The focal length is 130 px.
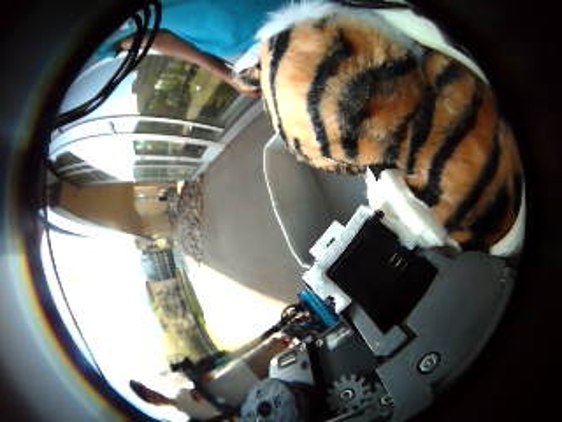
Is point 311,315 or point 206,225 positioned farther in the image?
point 206,225

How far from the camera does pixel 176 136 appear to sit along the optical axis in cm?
182.4

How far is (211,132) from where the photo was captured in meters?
2.05

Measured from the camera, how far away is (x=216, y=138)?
87.50 inches

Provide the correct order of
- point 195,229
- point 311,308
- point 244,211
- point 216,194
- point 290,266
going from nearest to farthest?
point 311,308
point 290,266
point 244,211
point 216,194
point 195,229

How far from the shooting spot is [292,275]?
4.776 ft

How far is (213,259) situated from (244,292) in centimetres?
172.7

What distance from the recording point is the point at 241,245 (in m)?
2.21

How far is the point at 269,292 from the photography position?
1.77 m

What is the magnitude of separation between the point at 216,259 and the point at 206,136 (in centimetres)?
298.0

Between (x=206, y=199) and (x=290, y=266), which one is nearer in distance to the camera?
(x=290, y=266)

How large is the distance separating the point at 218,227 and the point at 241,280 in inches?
51.38

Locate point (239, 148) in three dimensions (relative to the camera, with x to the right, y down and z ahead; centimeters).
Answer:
(-66.4, -98.4, 207.4)

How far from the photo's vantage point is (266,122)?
158.4 cm

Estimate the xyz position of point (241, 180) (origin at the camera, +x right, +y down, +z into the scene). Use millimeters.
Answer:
(-605, -432, 2064)

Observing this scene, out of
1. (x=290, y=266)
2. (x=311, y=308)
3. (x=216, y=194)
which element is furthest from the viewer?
(x=216, y=194)

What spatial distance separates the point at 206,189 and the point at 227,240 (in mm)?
1758

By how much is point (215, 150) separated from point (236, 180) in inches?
41.24

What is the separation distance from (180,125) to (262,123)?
4.645 feet

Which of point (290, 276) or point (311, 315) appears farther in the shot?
point (290, 276)

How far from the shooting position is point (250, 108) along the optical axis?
5.115ft

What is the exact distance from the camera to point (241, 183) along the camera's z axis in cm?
207.2

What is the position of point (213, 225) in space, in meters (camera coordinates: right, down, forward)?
(-1.694, 0.481, 3.193)
